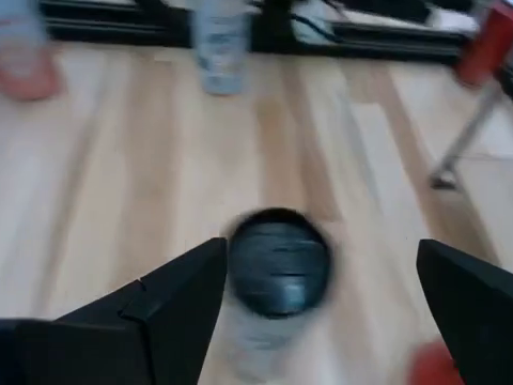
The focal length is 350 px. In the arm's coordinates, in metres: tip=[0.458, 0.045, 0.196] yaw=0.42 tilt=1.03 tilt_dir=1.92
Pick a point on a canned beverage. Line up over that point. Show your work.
Canned beverage: pixel (279, 249)
Spot straight below the gripper: (303, 305)
Error right in the image ≈ -0.011 m
Error up in the image ≈ 0.025 m
Image right, in the arm's axes = (cos(yaw), sin(yaw)) = (cos(0.42), sin(0.42)) = (0.913, 0.408)
Image up, in the arm's axes = (-sin(yaw), cos(yaw)) = (-0.408, 0.913)
Move = error right × image right + error up × image up = -0.011 × (0.913, 0.408) + 0.025 × (-0.408, 0.913) = (-0.020, 0.018) m
Target = tip + move = (0.458, 0.045) + (-0.020, 0.018) = (0.438, 0.063) m
Length of the move = √((-0.020)² + 0.018²) = 0.027 m
Lined up to begin with (within 0.02 m)? 0.027 ≥ 0.02, so no
